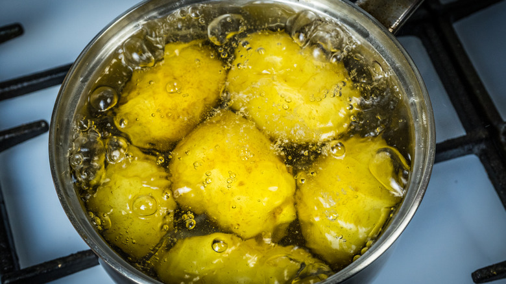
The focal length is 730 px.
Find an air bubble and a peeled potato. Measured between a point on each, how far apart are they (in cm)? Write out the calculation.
Air bubble: at (390, 170), depth ≈ 32.1 cm
Peeled potato: at (290, 89), depth ≈ 33.4 cm
Difference in the image plane ≈ 5.7 cm
Depth difference = 33.4 - 32.1 = 1.3 cm
Distance = √(difference in the image plane² + depth difference²) = √(5.7² + 1.3²) = 5.8 cm
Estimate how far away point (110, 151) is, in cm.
32.9
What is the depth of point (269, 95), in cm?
33.4
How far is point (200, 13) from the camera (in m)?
0.357
